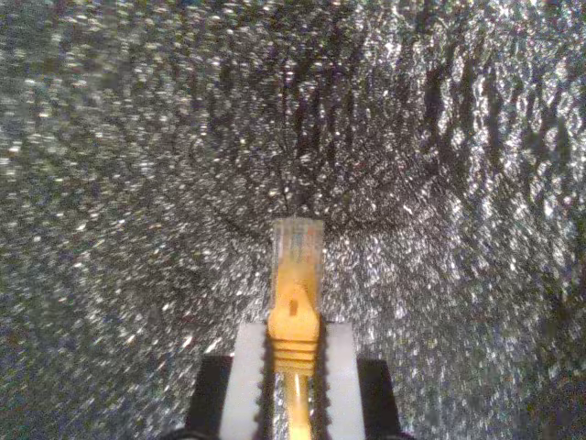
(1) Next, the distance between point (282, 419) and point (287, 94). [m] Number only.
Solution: 0.143
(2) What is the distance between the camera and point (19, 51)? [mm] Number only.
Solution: 193
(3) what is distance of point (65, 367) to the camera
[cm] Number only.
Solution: 23.6
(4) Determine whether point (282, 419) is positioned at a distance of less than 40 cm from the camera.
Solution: yes
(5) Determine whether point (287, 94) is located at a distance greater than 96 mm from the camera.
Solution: yes
